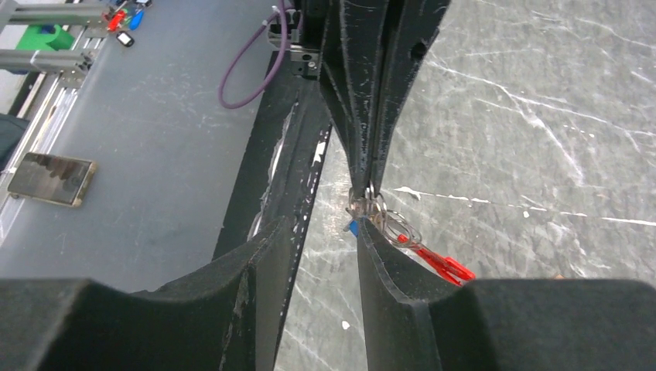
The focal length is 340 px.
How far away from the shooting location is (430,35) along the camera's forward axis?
0.150m

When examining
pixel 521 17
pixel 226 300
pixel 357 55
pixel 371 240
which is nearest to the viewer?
pixel 226 300

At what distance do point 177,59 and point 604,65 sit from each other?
2.129 feet

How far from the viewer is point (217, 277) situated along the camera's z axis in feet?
0.268

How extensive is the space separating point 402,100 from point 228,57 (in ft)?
1.590

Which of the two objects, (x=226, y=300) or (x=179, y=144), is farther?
(x=179, y=144)

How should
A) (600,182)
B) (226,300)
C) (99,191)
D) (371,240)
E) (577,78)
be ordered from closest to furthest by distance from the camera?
(226,300) → (371,240) → (600,182) → (577,78) → (99,191)

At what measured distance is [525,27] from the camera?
467 mm

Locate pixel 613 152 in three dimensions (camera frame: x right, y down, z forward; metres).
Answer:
(0.325, -0.037, 0.387)

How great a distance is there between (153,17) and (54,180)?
0.351m

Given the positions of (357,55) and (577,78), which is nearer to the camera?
(357,55)

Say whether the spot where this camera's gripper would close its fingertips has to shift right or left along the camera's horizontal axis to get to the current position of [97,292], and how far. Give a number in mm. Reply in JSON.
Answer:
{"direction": "left", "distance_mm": 20}

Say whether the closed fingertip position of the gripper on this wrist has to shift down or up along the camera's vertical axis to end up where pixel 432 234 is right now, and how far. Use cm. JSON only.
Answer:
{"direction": "down", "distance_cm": 4.2}

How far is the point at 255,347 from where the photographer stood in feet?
0.294

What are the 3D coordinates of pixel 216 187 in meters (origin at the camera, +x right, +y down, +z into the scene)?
(-0.170, 0.005, 0.485)

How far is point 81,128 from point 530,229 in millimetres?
721

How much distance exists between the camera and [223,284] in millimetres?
76

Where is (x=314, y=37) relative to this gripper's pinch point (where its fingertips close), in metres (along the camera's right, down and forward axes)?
(-0.006, -0.105, 0.048)

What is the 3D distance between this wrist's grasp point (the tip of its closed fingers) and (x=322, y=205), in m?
0.295

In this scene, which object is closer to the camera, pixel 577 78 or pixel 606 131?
pixel 606 131

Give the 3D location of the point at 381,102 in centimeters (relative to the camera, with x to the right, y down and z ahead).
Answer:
(2.3, -4.0, 16.5)

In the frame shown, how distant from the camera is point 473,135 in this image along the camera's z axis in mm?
431

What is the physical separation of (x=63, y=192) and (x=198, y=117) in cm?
25.0

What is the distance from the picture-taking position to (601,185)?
0.379m

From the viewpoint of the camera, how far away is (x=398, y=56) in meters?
0.154

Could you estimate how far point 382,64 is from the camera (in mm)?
158

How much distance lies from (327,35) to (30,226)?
2.074 ft
